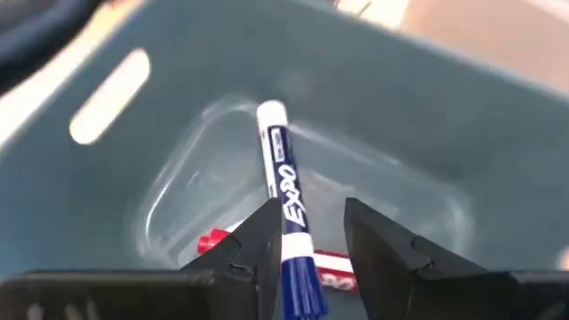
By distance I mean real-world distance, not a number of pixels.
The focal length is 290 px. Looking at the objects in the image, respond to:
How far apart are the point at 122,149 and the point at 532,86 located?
0.594 feet

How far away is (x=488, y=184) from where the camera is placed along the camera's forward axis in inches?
6.17

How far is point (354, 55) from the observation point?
0.141 metres

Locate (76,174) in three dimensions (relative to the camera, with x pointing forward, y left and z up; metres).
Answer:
(0.122, 0.087, -0.006)

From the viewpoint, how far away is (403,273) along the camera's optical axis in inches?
2.50

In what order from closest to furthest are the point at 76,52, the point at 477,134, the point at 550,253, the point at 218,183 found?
the point at 550,253
the point at 477,134
the point at 218,183
the point at 76,52

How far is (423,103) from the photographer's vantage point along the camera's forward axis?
143 millimetres

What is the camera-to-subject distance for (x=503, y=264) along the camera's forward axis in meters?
0.141

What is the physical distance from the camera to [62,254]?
0.115 m

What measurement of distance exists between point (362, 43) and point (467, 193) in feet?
0.354

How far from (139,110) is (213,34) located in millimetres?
54

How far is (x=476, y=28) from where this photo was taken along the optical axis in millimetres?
206

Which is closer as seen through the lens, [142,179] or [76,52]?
[142,179]

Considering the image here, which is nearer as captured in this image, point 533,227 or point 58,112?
point 58,112

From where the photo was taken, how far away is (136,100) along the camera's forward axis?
0.137 m

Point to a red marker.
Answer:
(214, 242)

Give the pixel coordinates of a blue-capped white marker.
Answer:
(285,191)

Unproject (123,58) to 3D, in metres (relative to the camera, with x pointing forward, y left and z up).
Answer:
(0.120, 0.066, 0.041)

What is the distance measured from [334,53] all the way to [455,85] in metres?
0.057
